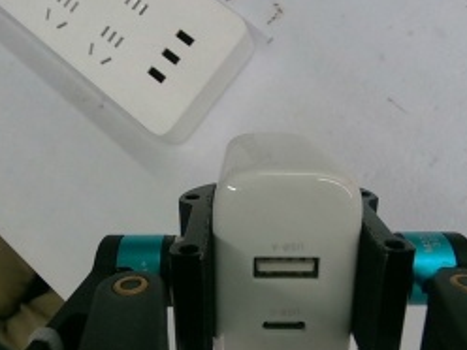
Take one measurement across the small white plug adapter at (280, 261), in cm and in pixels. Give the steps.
Actual size: about 2.9 cm
Edges: (215, 261), (354, 261)
Apparent size = 354 - 215 = 139 px
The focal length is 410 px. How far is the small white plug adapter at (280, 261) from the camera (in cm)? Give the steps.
Depth = focal length * actual size / apparent size = 410 * 2.9 / 139 = 8.6 cm
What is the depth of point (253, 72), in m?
0.27
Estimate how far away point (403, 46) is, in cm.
24.9
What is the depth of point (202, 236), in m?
0.08
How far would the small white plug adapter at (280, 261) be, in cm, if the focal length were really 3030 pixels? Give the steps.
Depth = focal length * actual size / apparent size = 3030 * 2.9 / 139 = 63.2 cm
